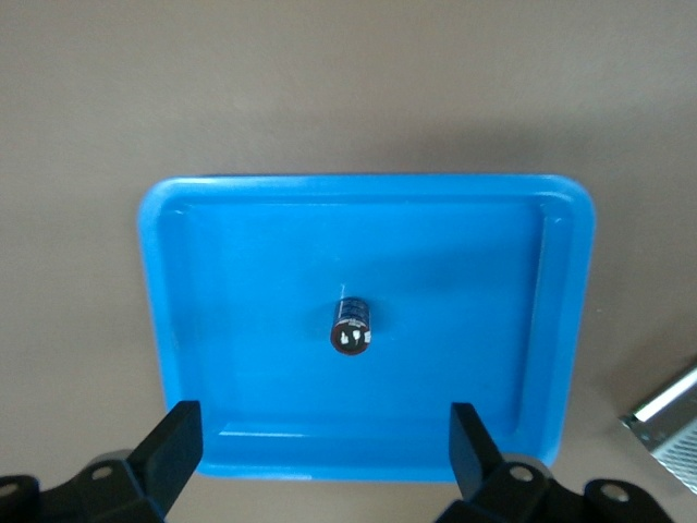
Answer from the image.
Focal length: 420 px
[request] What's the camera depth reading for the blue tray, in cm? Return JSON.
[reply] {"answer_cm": 34}
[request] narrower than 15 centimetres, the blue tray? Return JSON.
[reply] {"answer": false}
